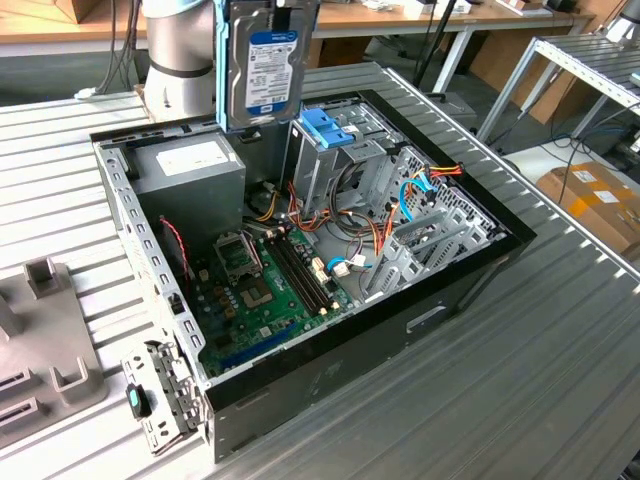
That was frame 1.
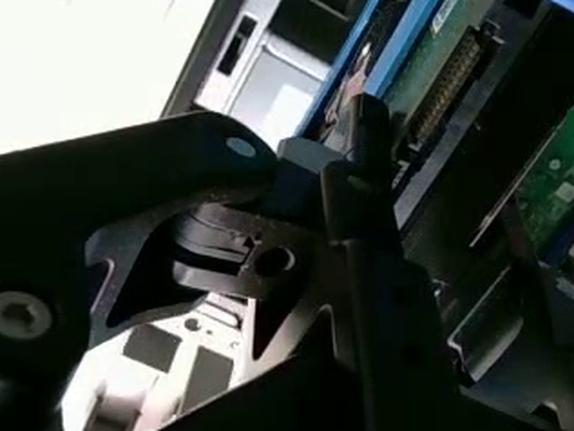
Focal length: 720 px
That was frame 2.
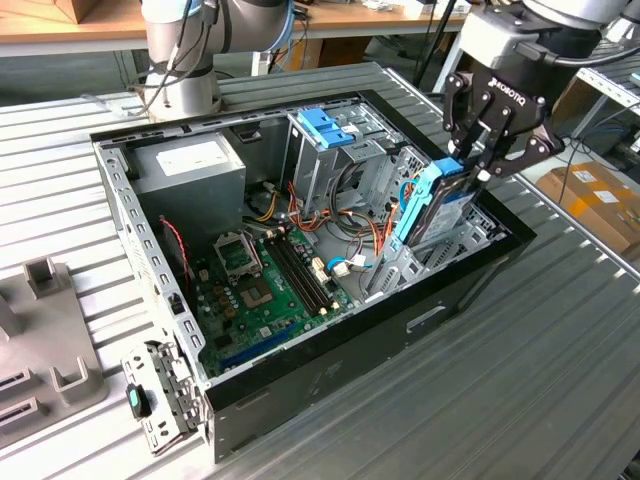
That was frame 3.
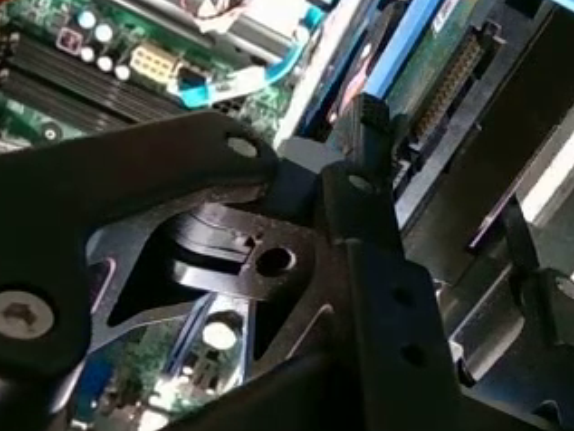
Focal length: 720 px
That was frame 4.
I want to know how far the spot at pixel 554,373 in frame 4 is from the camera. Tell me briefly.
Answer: Depth: 101 mm.
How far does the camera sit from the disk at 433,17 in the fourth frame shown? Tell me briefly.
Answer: I'd estimate 160 mm.
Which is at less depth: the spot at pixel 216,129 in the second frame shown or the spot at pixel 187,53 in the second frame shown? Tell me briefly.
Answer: It looks like the spot at pixel 216,129 in the second frame shown is nearer.
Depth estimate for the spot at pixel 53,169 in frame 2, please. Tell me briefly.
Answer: Its depth is about 91 mm.
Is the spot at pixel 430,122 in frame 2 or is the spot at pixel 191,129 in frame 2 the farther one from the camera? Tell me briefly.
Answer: I think the spot at pixel 430,122 in frame 2.
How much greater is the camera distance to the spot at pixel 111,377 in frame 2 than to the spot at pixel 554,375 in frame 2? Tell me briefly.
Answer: My estimate is 519 mm.
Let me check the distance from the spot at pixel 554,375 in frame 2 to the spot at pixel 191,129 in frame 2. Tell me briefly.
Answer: Straight line: 65 mm.
